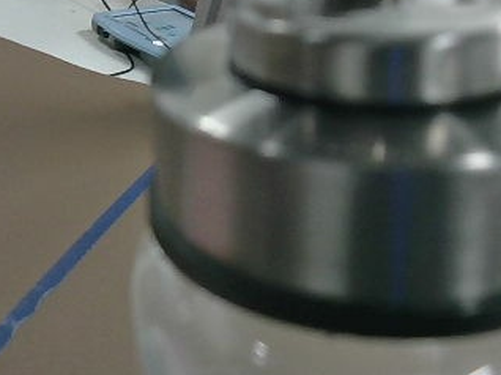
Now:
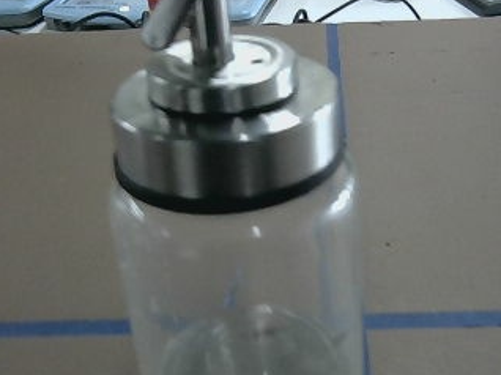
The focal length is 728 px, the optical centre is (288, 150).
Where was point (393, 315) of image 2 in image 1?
out of view
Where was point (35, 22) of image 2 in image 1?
hidden
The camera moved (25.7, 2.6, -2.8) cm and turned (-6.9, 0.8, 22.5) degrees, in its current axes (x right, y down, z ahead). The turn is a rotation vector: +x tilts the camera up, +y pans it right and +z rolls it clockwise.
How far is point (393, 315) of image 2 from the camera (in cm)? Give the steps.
Same point in image 1: out of view, so can't triangulate
Depth: about 33.4 cm
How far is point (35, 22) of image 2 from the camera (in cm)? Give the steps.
Same point in image 1: hidden, so can't triangulate
Depth: about 99.7 cm
